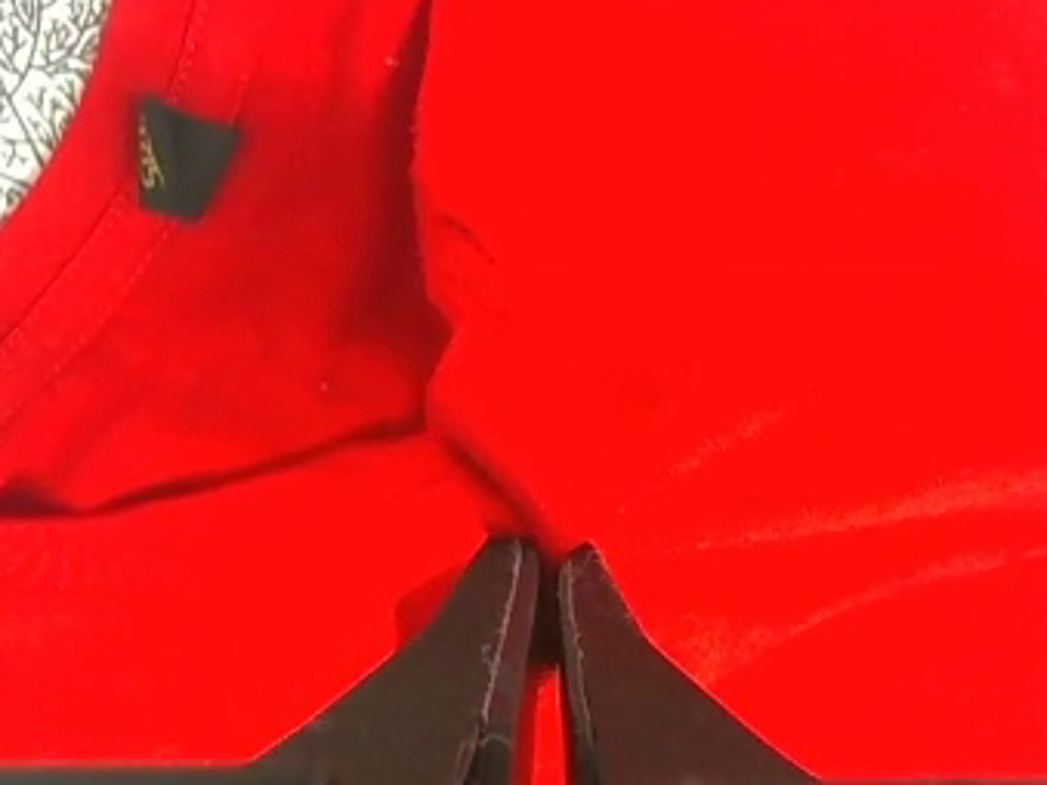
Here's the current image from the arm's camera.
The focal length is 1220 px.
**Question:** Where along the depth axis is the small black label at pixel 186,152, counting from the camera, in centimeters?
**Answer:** That's 18.3 cm.

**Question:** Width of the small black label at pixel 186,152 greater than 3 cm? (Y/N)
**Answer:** N

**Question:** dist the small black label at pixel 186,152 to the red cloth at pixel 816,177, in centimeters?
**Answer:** About 10.3 cm, straight-line.

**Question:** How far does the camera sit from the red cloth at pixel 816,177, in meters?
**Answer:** 0.205 m.

